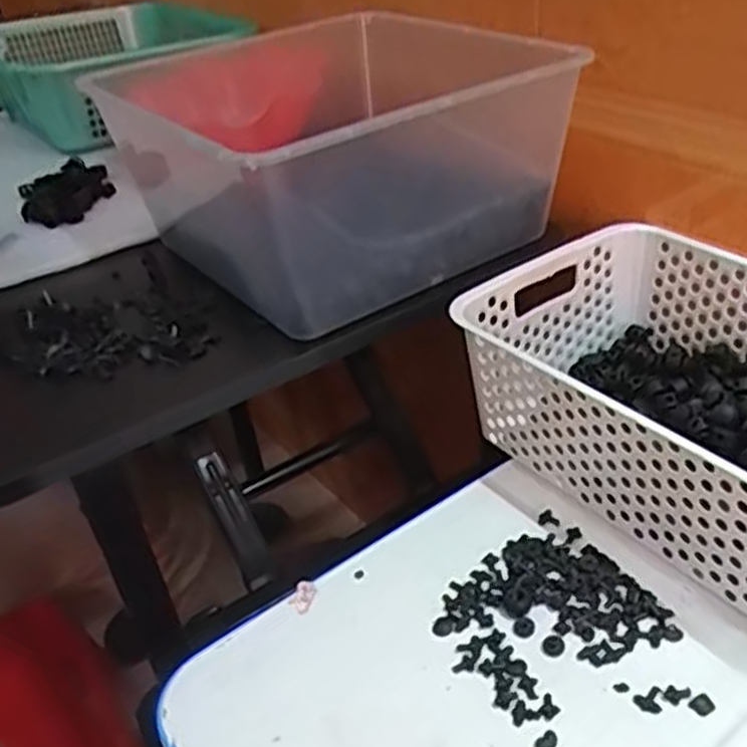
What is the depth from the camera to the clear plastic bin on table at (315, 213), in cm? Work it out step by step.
Edges: (121, 162), (593, 52)
Actual size across the view: about 40.8 cm
Apparent size = sqrt((593 - 121)^2 + (162 - 52)^2) = 485 px
Focal length: about 800 px
Distance = focal length * actual size / apparent size = 800 * 40.8 / 485 = 67.3 cm
